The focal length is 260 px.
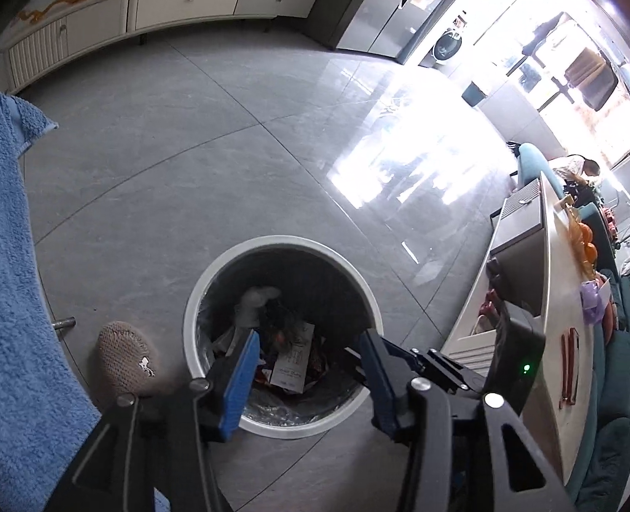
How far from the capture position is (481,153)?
5.357ft

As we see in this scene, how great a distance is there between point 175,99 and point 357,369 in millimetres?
976

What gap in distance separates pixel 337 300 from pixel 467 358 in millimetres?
337

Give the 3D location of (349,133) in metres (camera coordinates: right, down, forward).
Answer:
(0.139, -0.489, 0.945)

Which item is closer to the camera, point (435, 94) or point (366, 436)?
point (366, 436)

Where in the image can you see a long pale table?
(562, 279)

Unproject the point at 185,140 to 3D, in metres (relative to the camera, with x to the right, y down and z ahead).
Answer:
(-0.381, -0.348, 0.642)

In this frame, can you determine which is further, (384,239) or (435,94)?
(435,94)

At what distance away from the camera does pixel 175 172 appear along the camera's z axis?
1.939ft

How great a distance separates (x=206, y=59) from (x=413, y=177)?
107.7 cm

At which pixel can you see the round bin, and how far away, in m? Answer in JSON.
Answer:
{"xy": [373, 304], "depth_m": 0.343}

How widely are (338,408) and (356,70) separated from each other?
1736mm

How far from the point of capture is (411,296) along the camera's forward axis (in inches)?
28.91

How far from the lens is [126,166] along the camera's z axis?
53.8 cm

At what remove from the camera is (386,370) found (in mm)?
92

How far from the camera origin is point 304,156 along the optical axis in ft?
2.585

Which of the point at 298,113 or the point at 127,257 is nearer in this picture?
the point at 127,257

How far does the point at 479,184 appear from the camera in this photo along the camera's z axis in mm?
1329

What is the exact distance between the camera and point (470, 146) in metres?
1.568
